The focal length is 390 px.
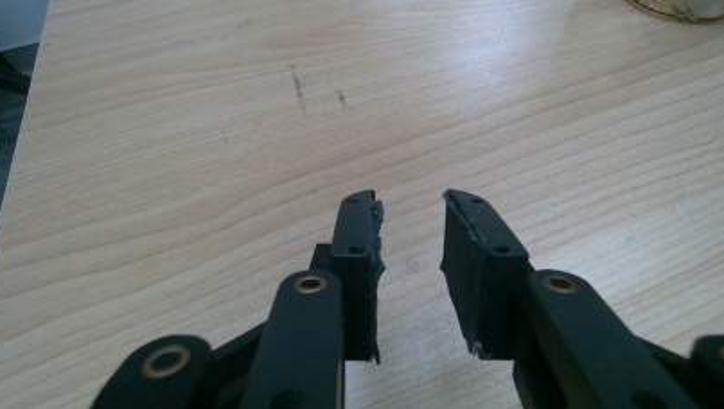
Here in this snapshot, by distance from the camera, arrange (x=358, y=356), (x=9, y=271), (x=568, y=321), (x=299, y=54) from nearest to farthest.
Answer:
1. (x=568, y=321)
2. (x=358, y=356)
3. (x=9, y=271)
4. (x=299, y=54)

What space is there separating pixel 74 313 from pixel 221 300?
0.192ft

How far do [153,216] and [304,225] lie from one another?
70 mm

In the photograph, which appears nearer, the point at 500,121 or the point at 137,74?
the point at 500,121

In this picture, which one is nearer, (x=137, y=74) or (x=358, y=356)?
(x=358, y=356)

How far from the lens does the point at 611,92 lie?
19.3 centimetres

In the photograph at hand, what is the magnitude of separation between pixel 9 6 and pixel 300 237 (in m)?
1.330

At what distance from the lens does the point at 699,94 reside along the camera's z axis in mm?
187

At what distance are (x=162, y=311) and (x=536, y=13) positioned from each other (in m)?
0.256

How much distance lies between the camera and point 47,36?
0.266 meters

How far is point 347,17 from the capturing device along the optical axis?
0.248 m

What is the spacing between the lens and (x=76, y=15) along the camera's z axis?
27.8 cm

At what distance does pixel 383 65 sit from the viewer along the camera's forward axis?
0.219 metres

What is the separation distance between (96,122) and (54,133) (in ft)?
0.073

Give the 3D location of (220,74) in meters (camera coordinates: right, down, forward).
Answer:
(-0.083, -0.076, 0.227)

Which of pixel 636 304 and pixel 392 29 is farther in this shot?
pixel 392 29

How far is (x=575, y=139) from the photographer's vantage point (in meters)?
0.178

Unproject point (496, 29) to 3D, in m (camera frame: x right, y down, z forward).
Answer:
(0.080, -0.104, 0.228)

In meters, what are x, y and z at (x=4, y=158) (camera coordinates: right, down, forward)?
(-0.943, -0.121, 1.042)

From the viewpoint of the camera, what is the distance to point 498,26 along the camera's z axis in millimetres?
230

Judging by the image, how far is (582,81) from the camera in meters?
0.199

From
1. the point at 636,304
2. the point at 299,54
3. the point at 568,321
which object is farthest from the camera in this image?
the point at 299,54
